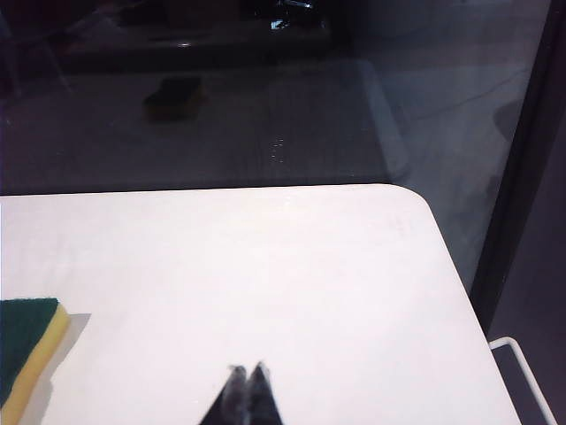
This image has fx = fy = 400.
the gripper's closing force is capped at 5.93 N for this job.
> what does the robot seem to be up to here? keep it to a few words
maybe wiping or tidying a surface
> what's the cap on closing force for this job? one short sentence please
the closing force is capped at 5.93 N.
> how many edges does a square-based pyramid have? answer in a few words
eight edges
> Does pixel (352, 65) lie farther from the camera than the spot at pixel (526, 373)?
Yes
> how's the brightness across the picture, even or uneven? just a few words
uneven, bright foreground and dark background
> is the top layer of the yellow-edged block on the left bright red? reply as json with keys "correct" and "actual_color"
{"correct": false, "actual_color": "dark green"}
